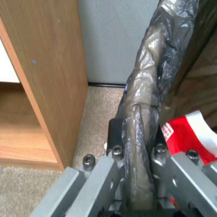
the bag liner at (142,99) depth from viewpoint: 108 mm
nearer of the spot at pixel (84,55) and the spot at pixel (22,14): The spot at pixel (22,14)
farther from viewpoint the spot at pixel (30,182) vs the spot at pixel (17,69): The spot at pixel (30,182)
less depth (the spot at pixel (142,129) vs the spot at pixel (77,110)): The spot at pixel (142,129)
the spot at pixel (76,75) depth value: 497 mm
